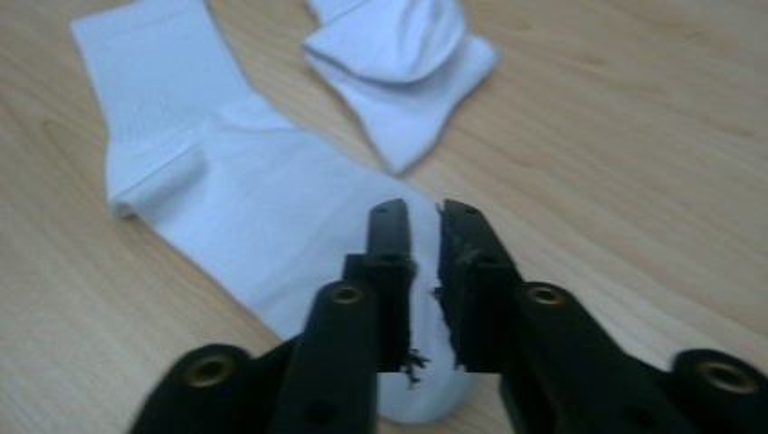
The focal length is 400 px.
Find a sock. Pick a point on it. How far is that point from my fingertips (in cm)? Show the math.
Where the fingertips would meet: at (414, 239), depth ≈ 11.2 cm
Sock: at (249, 194), depth ≈ 17.6 cm
Forward = object depth - fingertip depth = 17.6 - 11.2 = 6.4 cm
Right of the fingertips ≈ -6.9 cm
Down from the fingertips ≈ -1.7 cm
Straight-line distance = sqrt(forward^2 + right^2 + down^2) = sqrt(6.4^2 + (-6.9)^2 + (-1.7)^2) = 9.6 cm
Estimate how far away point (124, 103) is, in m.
0.197
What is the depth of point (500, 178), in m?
0.192
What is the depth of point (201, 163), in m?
0.182
